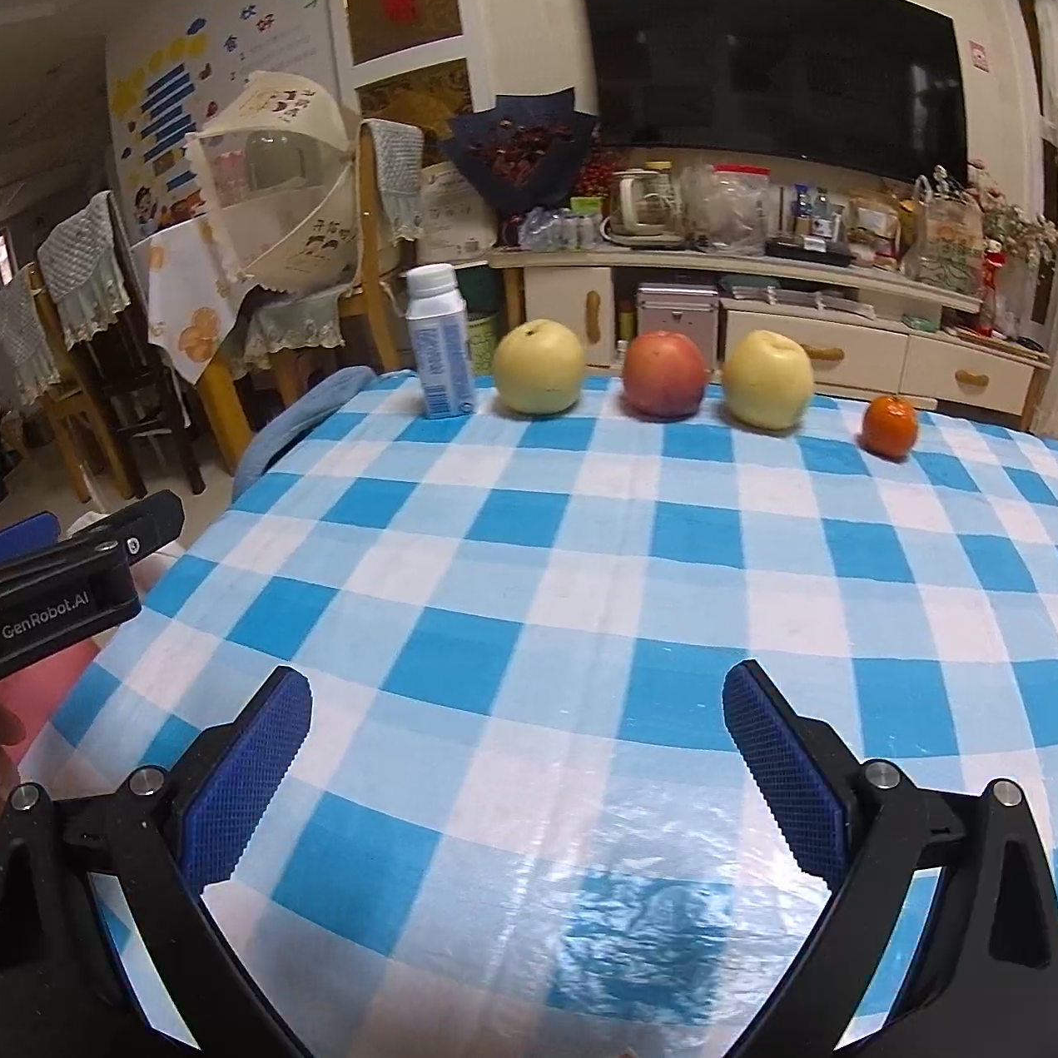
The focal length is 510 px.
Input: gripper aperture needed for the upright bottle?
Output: Roughly 1.9 inches.
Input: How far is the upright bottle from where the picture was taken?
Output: It's 16.3 inches away.
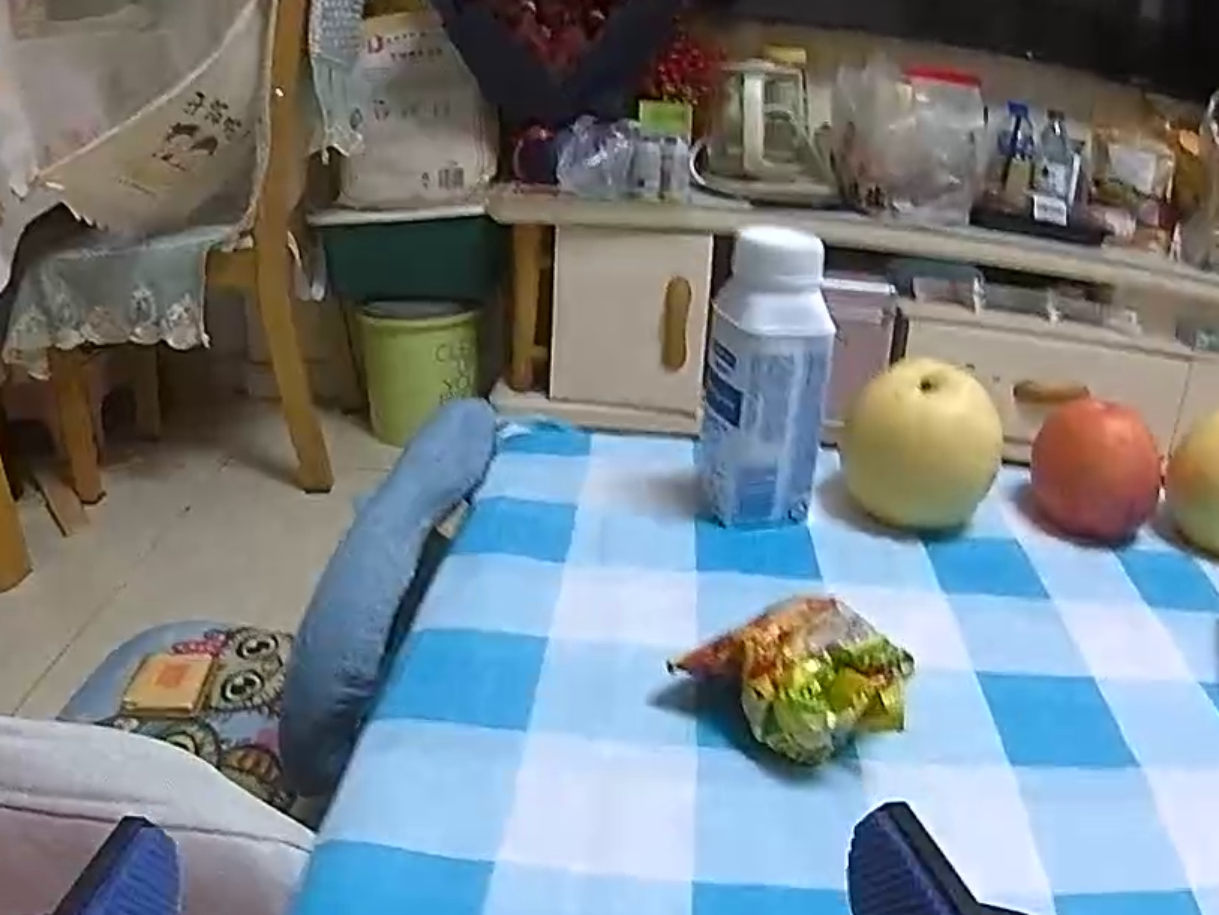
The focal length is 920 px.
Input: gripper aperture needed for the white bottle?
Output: Roughly 2.3 inches.
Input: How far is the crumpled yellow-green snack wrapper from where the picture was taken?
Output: It's 10.9 inches away.
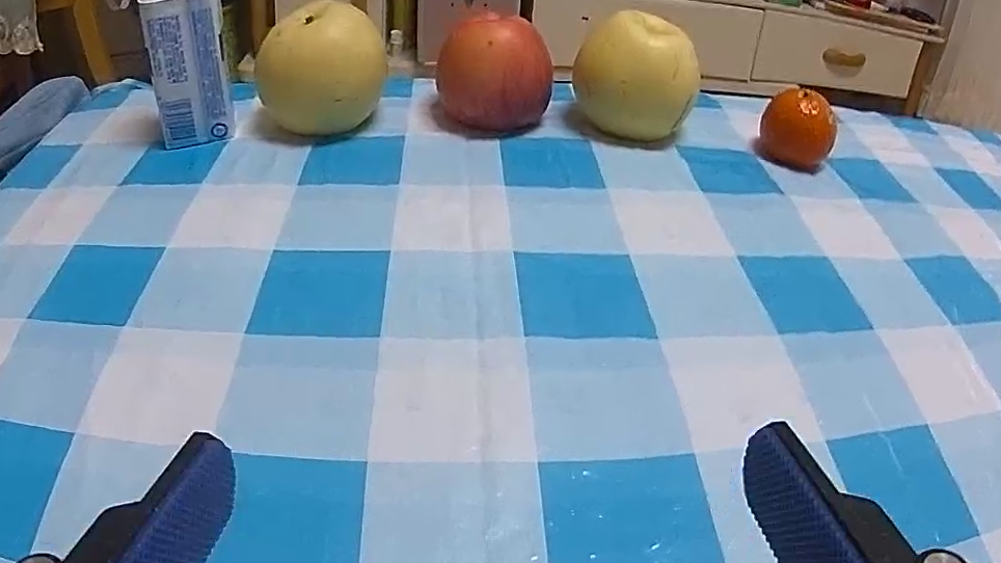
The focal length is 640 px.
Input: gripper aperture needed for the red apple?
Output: Roughly 2.7 inches.
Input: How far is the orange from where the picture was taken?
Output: It's 14.3 inches away.
